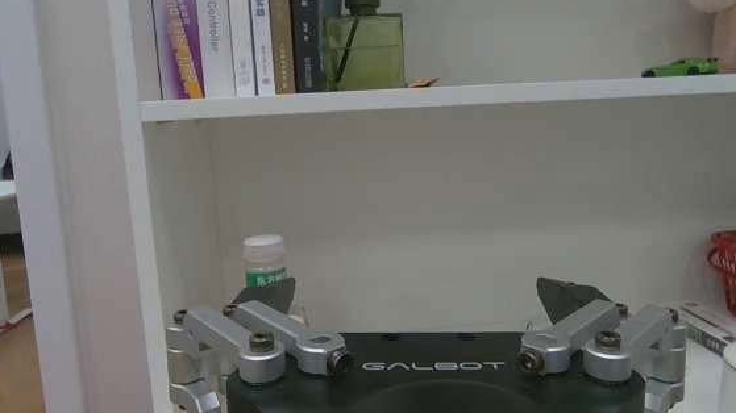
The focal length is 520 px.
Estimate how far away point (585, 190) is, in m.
0.774
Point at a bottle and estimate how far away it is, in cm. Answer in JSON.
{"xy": [263, 253], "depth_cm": 51.4}
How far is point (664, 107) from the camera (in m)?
0.770
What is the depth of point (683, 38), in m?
0.760
